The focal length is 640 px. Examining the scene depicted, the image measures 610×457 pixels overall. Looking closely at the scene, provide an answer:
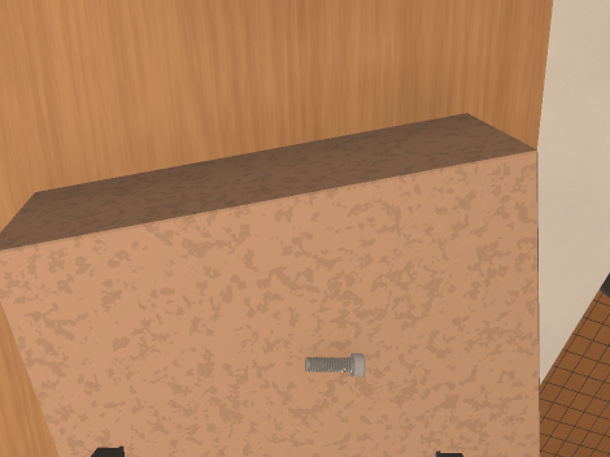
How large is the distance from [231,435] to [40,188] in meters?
0.14

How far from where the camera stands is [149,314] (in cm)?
23.2

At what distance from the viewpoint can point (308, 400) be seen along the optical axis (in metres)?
0.26

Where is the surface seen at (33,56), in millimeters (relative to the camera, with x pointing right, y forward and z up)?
(-112, 261, 71)

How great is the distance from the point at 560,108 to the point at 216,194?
0.17 meters

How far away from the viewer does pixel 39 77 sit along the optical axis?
0.26m

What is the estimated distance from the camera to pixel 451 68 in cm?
28.6

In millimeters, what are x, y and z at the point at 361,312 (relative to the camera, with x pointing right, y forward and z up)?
(22, 243, -32)

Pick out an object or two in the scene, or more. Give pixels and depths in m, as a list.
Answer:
- bolt (338, 365): 0.243 m
- box (273, 282): 0.234 m

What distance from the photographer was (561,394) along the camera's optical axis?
1228 millimetres

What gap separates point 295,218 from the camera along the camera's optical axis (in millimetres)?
226

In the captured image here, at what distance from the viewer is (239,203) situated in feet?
0.74

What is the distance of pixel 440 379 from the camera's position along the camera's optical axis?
260 millimetres
